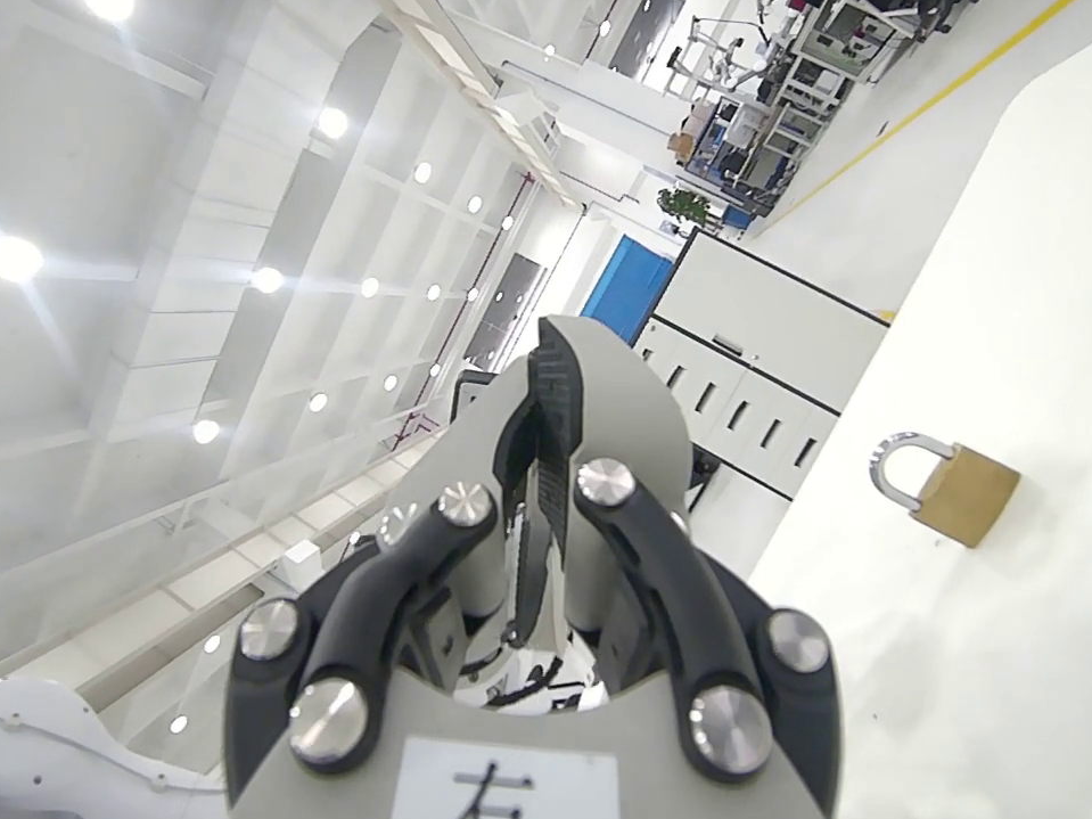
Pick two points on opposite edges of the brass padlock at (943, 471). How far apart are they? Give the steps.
True size: about 4.2 cm
Endpoints: (919, 521), (957, 444)
Apparent size = sqrt((957 - 919)^2 + (521 - 444)^2) = 86 px
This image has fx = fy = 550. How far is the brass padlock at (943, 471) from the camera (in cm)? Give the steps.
Depth = focal length * true size / apparent size = 550 * 4.2 / 86 = 26.9 cm
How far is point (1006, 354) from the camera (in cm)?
30.0
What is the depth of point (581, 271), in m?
6.750
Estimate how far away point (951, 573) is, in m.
0.263
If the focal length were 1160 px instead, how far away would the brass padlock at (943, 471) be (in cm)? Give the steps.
Depth = focal length * true size / apparent size = 1160 * 4.2 / 86 = 56.7 cm
